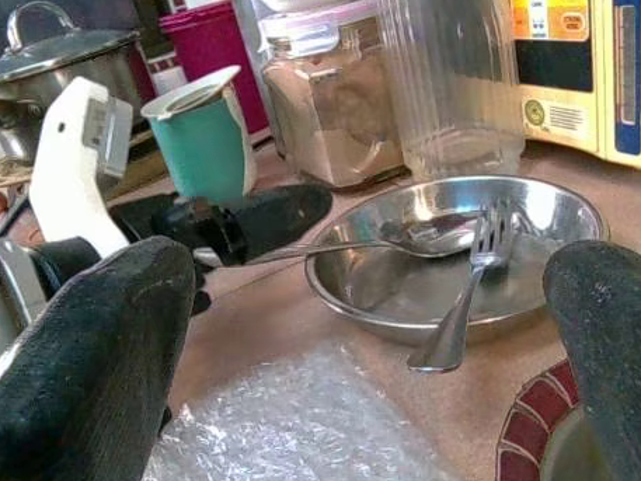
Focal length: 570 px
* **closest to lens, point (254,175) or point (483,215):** point (483,215)
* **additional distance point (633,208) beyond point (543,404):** 0.106 meters
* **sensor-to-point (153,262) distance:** 0.087 meters
